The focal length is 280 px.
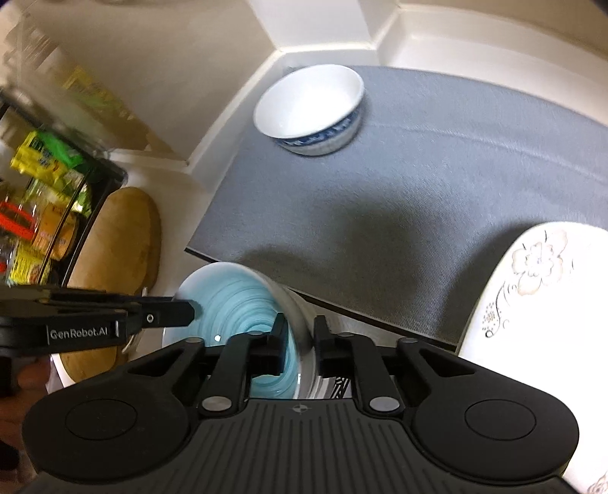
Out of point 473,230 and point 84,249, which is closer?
point 473,230

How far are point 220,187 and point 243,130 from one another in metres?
0.086

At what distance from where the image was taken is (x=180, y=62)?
0.226 meters

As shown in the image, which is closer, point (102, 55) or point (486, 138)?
point (102, 55)

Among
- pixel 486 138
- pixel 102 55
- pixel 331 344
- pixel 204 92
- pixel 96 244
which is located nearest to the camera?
pixel 331 344

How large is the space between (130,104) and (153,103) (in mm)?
27

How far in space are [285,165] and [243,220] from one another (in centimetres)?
7.8

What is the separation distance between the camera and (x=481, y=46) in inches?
10.27

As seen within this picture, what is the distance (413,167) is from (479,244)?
3.81 inches

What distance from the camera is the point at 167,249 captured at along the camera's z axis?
1.122ft

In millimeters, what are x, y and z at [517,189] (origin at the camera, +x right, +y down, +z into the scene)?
(192, -63, 200)

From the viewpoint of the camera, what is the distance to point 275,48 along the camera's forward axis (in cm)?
32.1

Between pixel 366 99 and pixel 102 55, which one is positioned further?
pixel 366 99

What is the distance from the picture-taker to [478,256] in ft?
0.652

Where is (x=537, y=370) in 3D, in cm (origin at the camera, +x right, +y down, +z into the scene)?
(16.9, 8.1, 14.3)

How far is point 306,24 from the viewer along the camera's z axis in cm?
26.4

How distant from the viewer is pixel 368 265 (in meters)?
0.232

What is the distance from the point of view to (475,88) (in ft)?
0.799

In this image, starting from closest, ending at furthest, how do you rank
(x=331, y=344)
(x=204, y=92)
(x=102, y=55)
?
(x=331, y=344) → (x=102, y=55) → (x=204, y=92)

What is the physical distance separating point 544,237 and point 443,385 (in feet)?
0.563

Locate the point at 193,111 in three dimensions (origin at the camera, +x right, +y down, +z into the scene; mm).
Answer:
(-126, -166, 272)

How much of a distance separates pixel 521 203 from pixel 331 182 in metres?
0.185

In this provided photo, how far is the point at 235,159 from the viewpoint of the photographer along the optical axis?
0.338m
